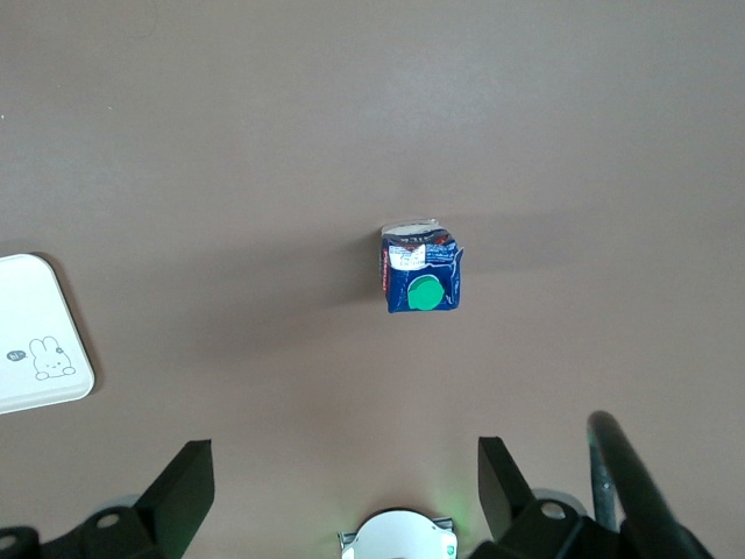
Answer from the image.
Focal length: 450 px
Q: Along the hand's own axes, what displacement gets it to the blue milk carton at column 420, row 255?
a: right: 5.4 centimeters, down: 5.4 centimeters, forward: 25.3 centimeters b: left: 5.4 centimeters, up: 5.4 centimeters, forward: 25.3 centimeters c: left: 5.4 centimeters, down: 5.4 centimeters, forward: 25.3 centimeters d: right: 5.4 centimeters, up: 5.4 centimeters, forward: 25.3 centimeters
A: d
